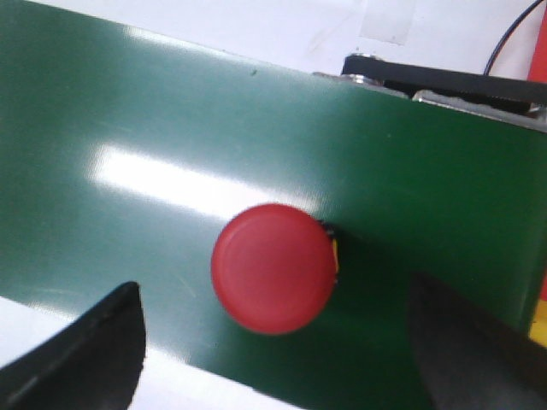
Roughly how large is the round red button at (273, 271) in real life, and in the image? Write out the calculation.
Real size ≈ 3.6 cm
Edge pixels: (273, 204), (273, 333)
Apparent size = 333 - 204 = 129 px
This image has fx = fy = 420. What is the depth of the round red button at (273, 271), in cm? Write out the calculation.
Distance from the camera = focal length * real size / apparent size = 420 * 3.6 / 129 = 11.7 cm
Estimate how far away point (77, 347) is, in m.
0.082
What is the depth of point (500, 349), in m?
0.077
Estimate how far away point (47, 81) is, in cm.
22.0
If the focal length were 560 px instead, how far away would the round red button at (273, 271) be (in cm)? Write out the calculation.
Distance from the camera = focal length * real size / apparent size = 560 * 3.6 / 129 = 15.6 cm
